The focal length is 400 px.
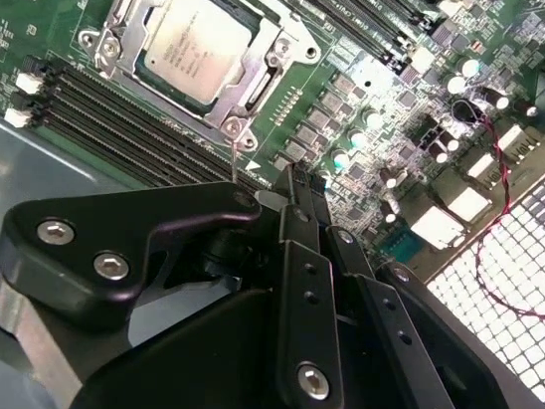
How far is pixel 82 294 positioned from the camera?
0.065 meters

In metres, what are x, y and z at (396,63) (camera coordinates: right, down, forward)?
(0.056, -0.064, 0.180)

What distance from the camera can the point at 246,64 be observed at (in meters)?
0.189

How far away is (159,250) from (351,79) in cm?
14.2

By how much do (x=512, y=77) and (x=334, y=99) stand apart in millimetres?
88

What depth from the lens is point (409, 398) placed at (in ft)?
0.227

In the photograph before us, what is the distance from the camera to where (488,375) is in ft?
0.293

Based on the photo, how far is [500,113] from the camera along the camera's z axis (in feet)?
0.658

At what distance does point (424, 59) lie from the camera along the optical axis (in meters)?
0.175

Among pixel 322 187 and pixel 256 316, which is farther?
pixel 322 187

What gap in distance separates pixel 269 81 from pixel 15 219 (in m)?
0.148

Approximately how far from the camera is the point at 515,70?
19.3 centimetres

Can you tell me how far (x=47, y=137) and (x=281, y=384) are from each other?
0.689ft

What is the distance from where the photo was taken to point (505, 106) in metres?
0.198

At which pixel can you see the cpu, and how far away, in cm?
(191, 40), 18.4 cm

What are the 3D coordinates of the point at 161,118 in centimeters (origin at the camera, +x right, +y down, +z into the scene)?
(-5.9, -4.5, 21.0)

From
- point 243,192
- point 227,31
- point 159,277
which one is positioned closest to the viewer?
point 159,277

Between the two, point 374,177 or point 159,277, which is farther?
point 374,177
